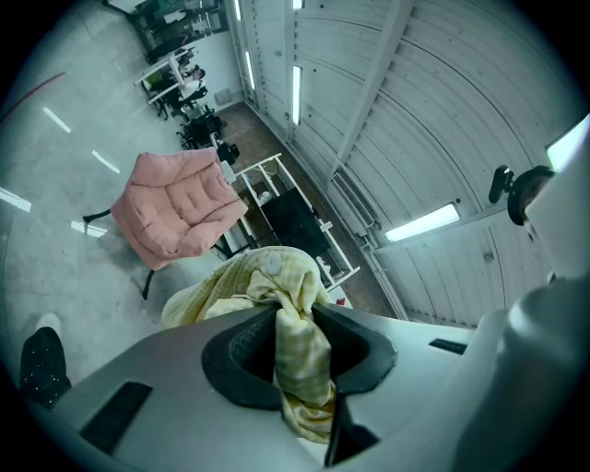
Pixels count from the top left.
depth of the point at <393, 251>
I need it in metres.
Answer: Maybe 2.564 m.
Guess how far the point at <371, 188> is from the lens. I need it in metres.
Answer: 2.314 m.
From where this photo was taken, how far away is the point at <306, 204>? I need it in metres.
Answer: Roughly 2.387 m from the viewpoint.
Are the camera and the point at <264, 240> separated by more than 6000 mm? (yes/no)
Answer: No.
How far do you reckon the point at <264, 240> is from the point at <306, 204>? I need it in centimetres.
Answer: ~99.0 cm
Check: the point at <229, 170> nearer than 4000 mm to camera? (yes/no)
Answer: Yes.
